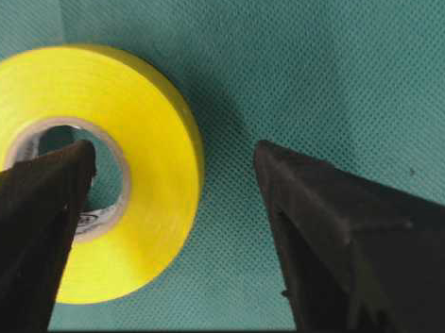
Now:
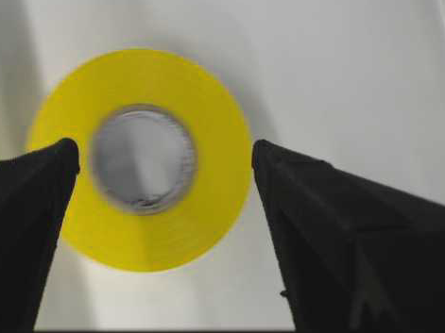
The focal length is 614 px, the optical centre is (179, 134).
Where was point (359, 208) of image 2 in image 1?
on the gripper
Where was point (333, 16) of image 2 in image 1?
out of view
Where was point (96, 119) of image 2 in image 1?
moved
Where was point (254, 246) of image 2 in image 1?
out of view
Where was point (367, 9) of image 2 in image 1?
out of view
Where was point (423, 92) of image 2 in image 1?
out of view
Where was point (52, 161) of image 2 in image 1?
on the gripper
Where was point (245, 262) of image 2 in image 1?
out of view
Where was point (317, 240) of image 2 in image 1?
on the gripper
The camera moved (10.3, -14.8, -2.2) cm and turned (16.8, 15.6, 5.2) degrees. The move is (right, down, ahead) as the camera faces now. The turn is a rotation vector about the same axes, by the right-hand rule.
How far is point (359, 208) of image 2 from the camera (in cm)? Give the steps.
Match in image 1: it moves with the camera, so can't triangulate
Depth ≈ 9.9 cm
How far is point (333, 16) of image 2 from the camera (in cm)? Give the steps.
Match in image 1: out of view, so can't triangulate
Depth ≈ 24.3 cm
